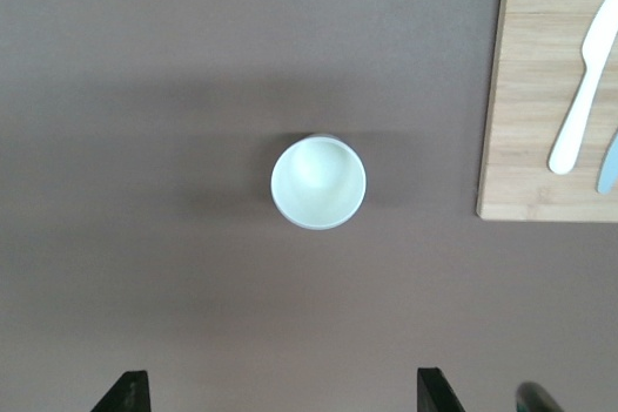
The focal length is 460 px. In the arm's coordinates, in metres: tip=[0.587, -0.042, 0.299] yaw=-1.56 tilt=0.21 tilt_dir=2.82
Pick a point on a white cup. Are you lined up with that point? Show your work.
White cup: pixel (318, 173)
Spot straight below the gripper: (316, 192)
Offset right in the picture ~ 0.002 m
Offset up in the picture ~ 0.016 m
Picture right, in the arm's axes = (cos(yaw), sin(yaw)) = (cos(-1.56), sin(-1.56)) = (0.011, -1.000)
Picture up, in the arm's axes = (-sin(yaw), cos(yaw)) = (1.000, 0.011)
Move = offset right * picture right + offset up * picture up = 0.002 * (0.011, -1.000) + 0.016 * (1.000, 0.011) = (0.016, -0.002) m
Target = tip + move = (0.587, -0.042) + (0.016, -0.002) = (0.603, -0.044) m
Length of the move = sqrt(0.016**2 + (-0.002)**2) = 0.016 m
Lined up (within 0.02 m)? 0.016 < 0.02, so yes
